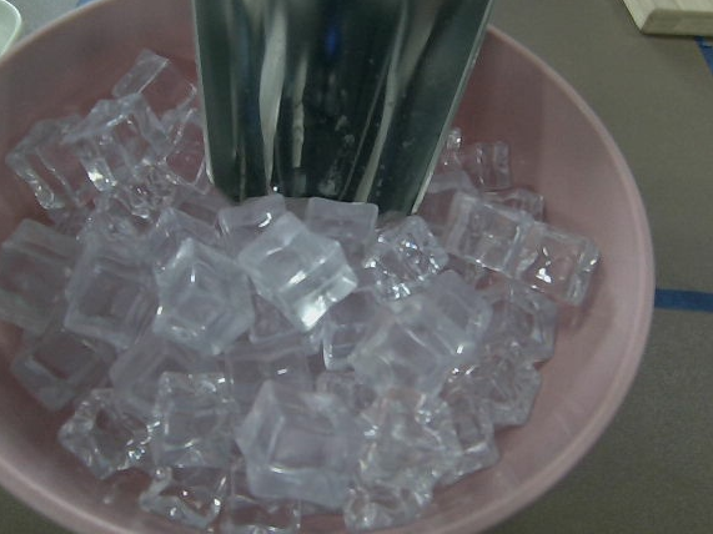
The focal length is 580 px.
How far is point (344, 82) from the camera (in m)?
0.18
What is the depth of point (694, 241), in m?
0.28
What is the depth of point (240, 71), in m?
0.18
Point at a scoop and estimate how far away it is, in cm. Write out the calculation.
Position in the image: (360, 115)
Edge pixels: (200, 73), (470, 73)
Size in the image = 470 − 200 = 270 px
Actual size ≈ 8.5 cm
Distance = focal length × actual size / size in the image = 580 × 8.5 / 270 = 18.3 cm
